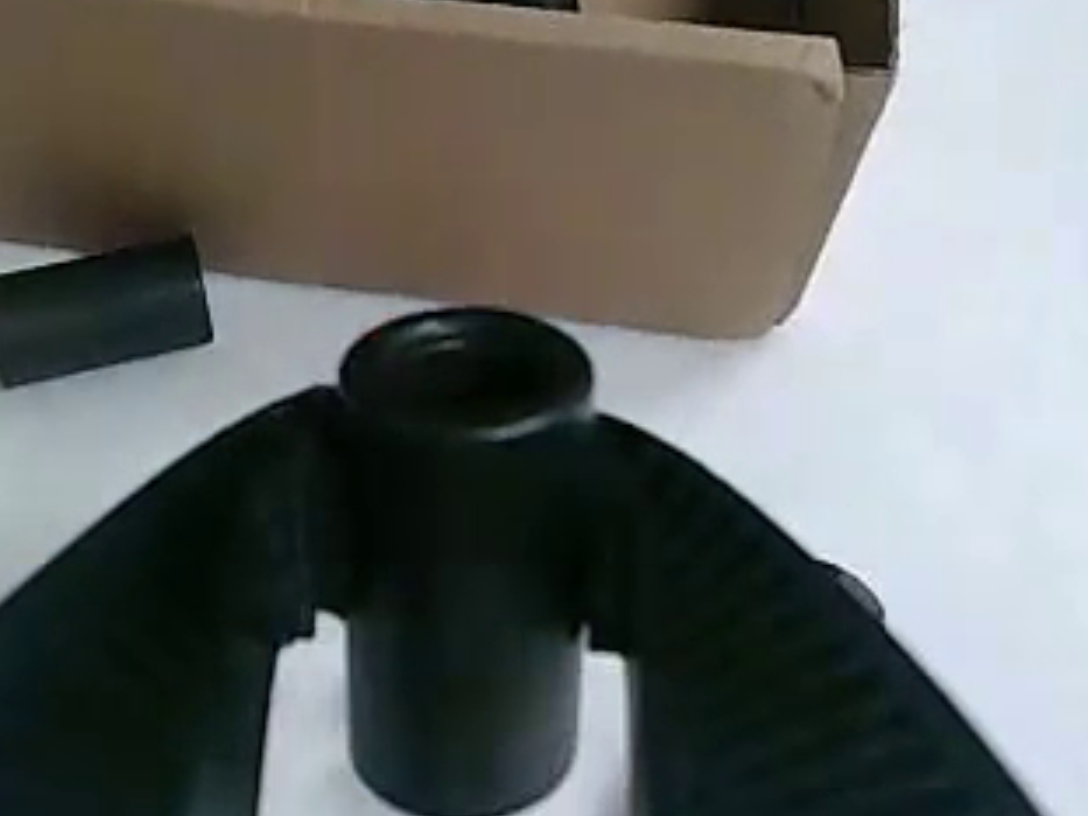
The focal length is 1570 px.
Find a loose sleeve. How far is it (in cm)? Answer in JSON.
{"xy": [92, 313], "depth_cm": 24.3}
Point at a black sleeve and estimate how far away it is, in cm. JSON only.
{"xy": [467, 583], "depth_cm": 12.3}
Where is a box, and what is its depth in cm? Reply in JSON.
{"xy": [253, 138], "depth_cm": 23.6}
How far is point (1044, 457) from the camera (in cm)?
24.8
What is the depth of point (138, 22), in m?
0.22
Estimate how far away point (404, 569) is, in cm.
12.4
